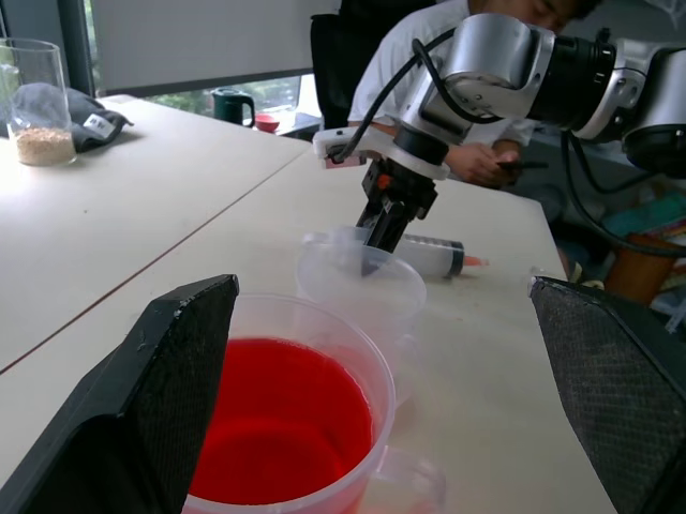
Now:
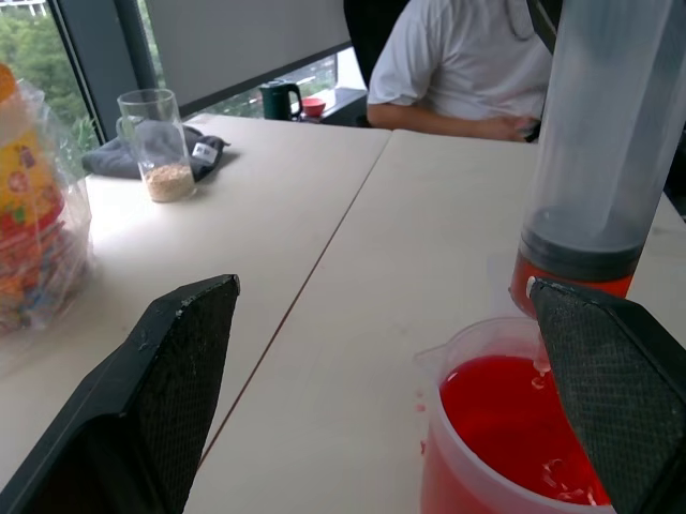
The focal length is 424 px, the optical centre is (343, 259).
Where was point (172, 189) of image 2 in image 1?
[42, 151]
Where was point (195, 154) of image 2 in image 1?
[87, 125]
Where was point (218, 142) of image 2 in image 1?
[118, 119]
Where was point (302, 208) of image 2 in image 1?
[183, 194]
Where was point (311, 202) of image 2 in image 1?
[195, 191]
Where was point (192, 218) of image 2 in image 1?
[56, 186]
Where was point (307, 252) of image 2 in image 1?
[166, 235]
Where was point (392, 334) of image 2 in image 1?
hidden
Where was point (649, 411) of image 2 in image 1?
on the gripper
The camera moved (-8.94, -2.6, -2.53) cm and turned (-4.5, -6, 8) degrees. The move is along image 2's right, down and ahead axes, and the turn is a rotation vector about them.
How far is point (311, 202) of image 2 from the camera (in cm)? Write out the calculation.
Same point in image 1: (195, 191)
Lens distortion: small
With the camera's turn undone = (195, 191) rotated by (4.5, 6, -8) degrees = (231, 177)
Parallax in x = 231 − 311 = -80 px
Pixels from centre = 231 − 343 = -112 px
Depth = (focal length × move right − pixels from centre × move ahead) ÷ parallax = (424 × (-8.94) − (-112) × (-2.53)) ÷ (-80) = (-3790.56 − 283.36) ÷ (-80) = -4073.92 ÷ (-80) = 50.9 cm
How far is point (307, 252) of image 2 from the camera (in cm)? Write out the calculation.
Same point in image 1: (166, 235)
Lens distortion: small
With the camera's turn undone = (166, 235) rotated by (4.5, 6, -8) degrees = (211, 224)
Parallax in x = 211 − 307 = -96 px
Pixels from centre = 211 − 343 = -132 px
Depth = (focal length × move right − pixels from centre × move ahead) ÷ parallax = (424 × (-8.94) − (-132) × (-2.53)) ÷ (-96) = (-3790.56 − 333.96) ÷ (-96) = -4124.52 ÷ (-96) = 43.0 cm
